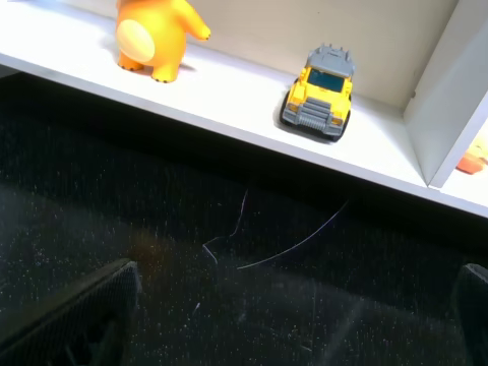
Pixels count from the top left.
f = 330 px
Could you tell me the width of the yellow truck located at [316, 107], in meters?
0.052 m.
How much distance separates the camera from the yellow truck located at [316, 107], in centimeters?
29.2 cm.
